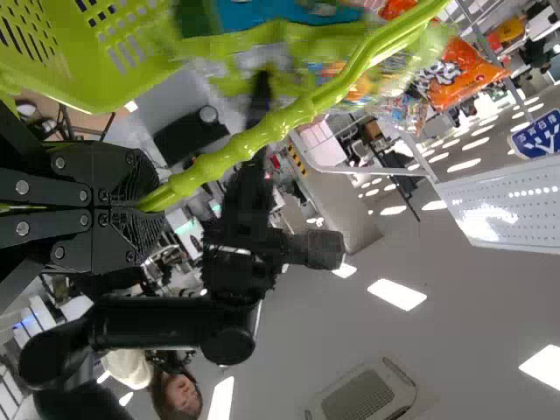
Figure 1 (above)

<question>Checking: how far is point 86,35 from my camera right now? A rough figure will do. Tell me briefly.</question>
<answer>I'd estimate 38 cm.</answer>
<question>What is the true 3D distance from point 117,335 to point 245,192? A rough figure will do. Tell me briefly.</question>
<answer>approx 30 cm</answer>
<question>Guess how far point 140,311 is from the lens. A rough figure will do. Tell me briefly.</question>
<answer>Maybe 48 cm.</answer>
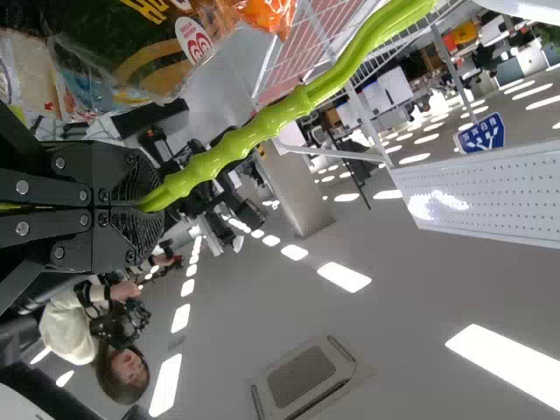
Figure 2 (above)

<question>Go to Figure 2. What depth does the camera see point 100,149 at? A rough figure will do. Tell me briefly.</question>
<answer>Its depth is about 15 cm.</answer>
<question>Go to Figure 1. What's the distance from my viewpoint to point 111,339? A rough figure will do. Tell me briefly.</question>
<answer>Around 48 cm.</answer>
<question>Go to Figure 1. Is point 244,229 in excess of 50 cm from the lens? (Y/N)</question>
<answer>N</answer>
